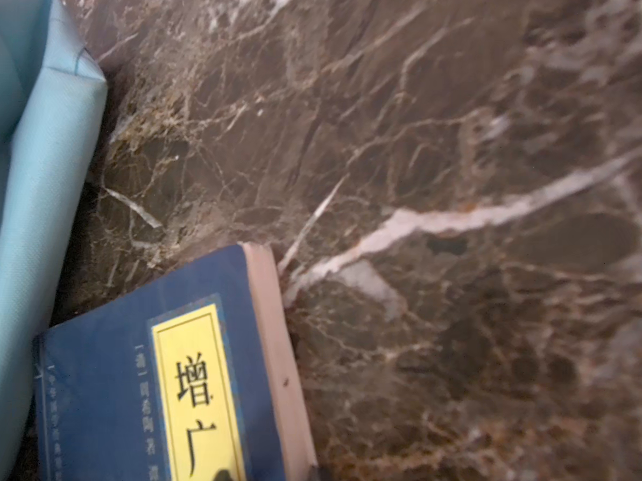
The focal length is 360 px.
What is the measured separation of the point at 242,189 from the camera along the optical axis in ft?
0.408

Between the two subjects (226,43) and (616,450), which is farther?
(226,43)

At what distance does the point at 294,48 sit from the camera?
4.85 inches

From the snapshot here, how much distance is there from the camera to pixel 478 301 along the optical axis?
0.091 meters

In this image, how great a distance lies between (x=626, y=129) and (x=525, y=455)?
67 mm

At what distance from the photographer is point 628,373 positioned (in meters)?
0.080

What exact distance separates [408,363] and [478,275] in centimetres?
2.6

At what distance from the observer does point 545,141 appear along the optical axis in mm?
91

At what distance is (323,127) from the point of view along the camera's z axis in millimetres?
115

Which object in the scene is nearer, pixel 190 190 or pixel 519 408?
pixel 519 408

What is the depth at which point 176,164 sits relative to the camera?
0.459ft

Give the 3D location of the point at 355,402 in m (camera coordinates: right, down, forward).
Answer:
(0.009, 0.041, 0.099)

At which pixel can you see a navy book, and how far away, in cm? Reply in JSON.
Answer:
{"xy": [99, 438], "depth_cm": 11.3}

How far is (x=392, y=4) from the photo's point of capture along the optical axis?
0.111 meters

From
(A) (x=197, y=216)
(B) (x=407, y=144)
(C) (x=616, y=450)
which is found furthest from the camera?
(A) (x=197, y=216)

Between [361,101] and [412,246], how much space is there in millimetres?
43

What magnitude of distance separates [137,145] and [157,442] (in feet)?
0.373

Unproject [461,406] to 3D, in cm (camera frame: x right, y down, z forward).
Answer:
(3.2, 3.7, 8.9)
